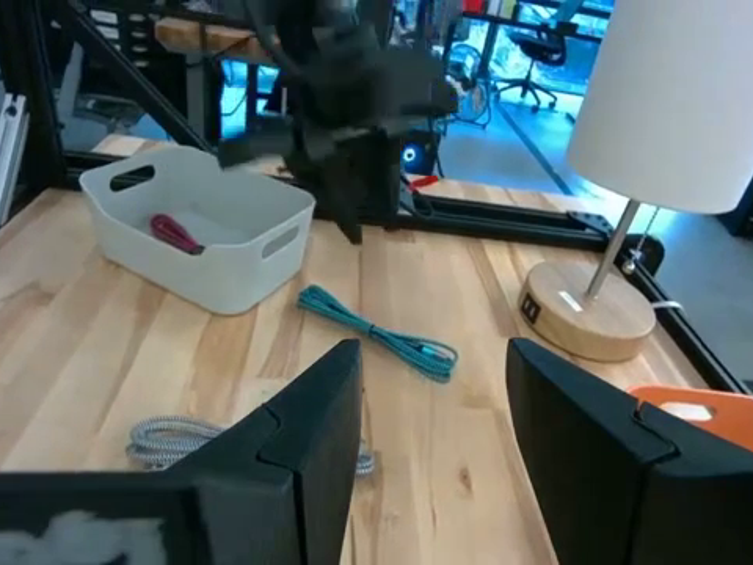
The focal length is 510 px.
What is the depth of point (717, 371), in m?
0.51
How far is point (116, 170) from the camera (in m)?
0.52
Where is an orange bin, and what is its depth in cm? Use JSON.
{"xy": [742, 418], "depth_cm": 36.2}
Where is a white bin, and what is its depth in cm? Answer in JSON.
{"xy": [240, 211], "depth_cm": 56.6}
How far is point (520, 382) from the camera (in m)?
0.11
